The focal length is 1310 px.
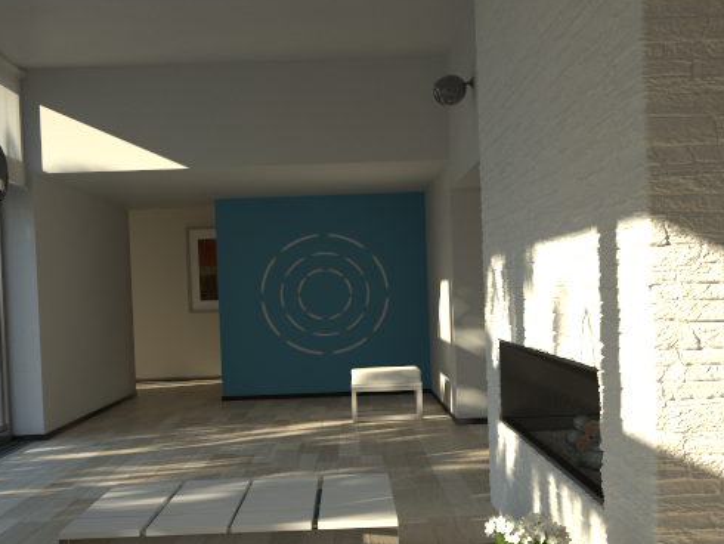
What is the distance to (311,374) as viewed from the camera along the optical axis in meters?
14.3

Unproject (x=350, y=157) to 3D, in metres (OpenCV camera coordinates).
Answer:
(-0.09, -0.94, 10.87)

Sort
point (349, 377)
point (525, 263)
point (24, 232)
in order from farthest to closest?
point (349, 377) → point (24, 232) → point (525, 263)

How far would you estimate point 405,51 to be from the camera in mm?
10621

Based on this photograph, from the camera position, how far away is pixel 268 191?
13.5 meters

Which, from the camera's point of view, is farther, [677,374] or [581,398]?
[581,398]

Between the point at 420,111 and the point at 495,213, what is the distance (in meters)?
4.77

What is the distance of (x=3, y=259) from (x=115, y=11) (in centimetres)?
289

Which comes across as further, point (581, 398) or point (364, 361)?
point (364, 361)

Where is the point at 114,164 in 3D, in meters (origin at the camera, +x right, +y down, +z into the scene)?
(-2.03, -0.88, 10.84)

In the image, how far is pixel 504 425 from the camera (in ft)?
20.5

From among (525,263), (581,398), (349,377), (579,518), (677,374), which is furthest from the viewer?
(349,377)

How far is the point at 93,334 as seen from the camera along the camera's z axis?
13105 mm

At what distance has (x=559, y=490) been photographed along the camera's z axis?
454 cm

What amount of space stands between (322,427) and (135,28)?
3.66 m

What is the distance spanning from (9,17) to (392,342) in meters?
6.51

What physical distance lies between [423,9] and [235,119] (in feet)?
7.71

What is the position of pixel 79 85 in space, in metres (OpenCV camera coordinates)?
(-2.32, -1.53, 10.85)

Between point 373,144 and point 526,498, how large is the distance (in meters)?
5.80

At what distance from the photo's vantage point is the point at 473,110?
28.7ft

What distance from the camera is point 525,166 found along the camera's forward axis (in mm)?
5182

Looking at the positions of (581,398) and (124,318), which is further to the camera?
(124,318)

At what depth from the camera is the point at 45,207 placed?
11.2 meters
